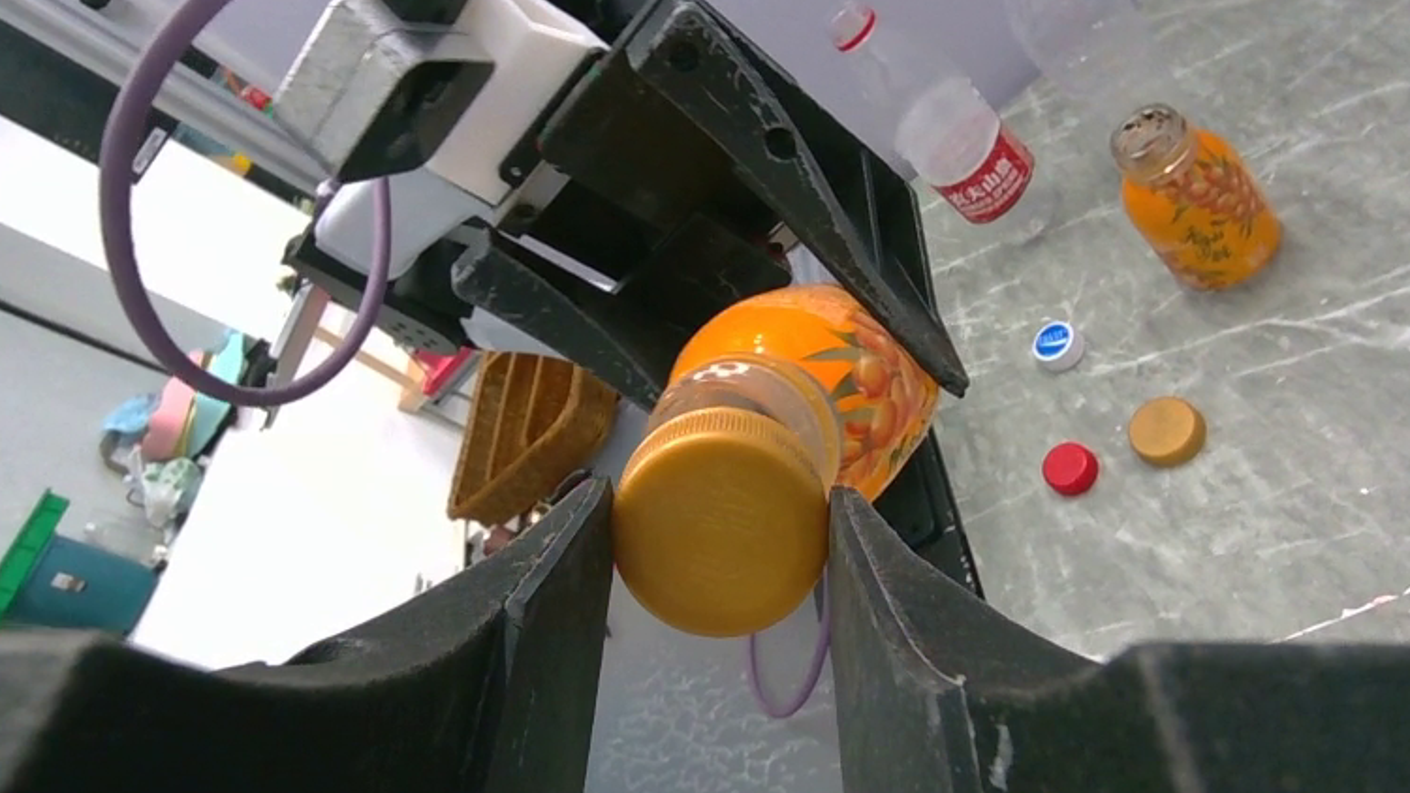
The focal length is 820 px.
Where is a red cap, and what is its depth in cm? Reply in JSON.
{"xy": [1068, 465], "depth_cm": 49.9}
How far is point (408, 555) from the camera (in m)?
3.061
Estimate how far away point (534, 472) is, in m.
0.992
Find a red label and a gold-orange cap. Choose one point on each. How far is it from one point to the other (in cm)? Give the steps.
Red label: pixel (986, 194), depth ~ 58.0 cm
Gold-orange cap: pixel (719, 512), depth ~ 13.4 cm
Gap in the image plane ~ 23.6 cm
Depth gap = 58.0 - 13.4 = 44.6 cm
Total distance = sqrt(gap in the image plane**2 + depth gap**2) = sqrt(23.6**2 + 44.6**2) = 50.5 cm
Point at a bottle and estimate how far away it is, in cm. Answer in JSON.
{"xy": [796, 339], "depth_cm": 19.4}
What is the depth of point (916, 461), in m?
0.596
